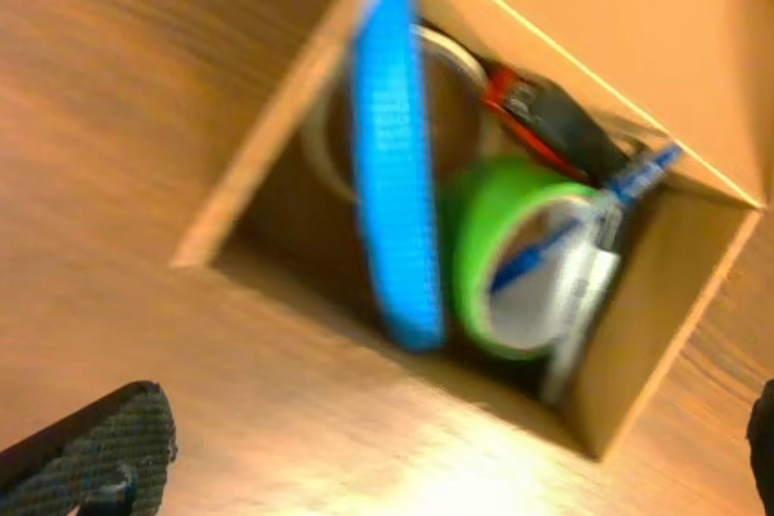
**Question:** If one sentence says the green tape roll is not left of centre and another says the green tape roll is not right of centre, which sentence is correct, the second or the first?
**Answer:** The first

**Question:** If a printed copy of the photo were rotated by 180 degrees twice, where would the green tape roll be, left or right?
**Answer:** Right

